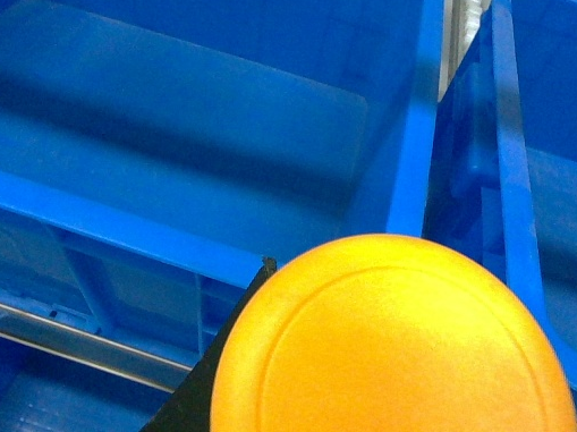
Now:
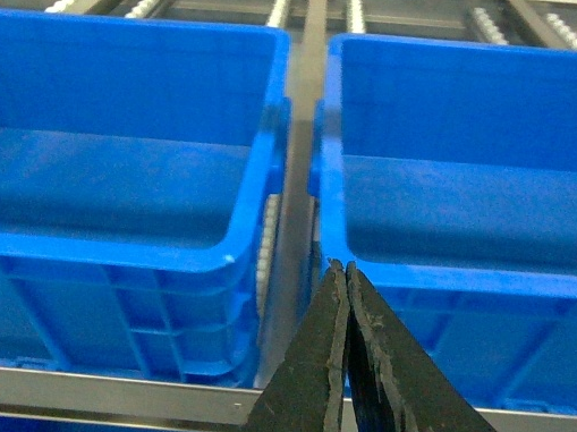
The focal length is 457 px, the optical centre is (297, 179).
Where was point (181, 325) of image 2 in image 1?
hidden
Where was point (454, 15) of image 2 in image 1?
out of view
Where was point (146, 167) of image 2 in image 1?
[219, 89]
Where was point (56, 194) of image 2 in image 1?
[111, 100]
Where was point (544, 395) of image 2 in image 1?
out of view
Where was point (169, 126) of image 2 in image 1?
[253, 44]
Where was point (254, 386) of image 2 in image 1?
hidden
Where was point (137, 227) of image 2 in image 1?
[202, 163]
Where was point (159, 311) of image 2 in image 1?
hidden
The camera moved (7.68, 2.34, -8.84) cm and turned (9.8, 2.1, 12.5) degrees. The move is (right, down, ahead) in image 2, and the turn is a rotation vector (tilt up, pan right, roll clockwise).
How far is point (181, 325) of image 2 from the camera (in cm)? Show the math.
Same point in image 1: hidden, so can't triangulate
Estimated depth ≈ 29.7 cm
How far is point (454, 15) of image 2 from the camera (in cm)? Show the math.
Same point in image 1: out of view, so can't triangulate
Estimated depth ≈ 105.4 cm
